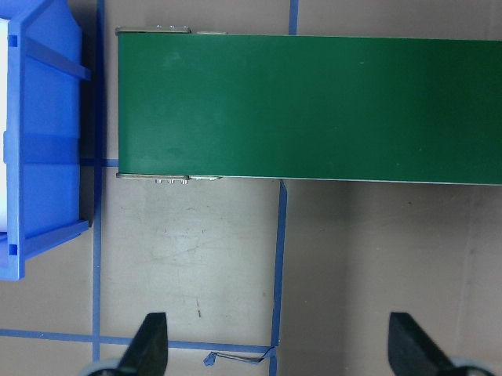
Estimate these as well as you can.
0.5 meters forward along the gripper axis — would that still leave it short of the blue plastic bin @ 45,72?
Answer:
No.
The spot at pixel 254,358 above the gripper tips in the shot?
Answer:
No.
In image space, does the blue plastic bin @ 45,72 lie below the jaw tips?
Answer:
No.
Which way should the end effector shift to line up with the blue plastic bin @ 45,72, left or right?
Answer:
Left.
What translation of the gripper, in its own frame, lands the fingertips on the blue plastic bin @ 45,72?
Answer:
0.228 meters to the left, then 0.153 meters up, then 0.230 meters forward.
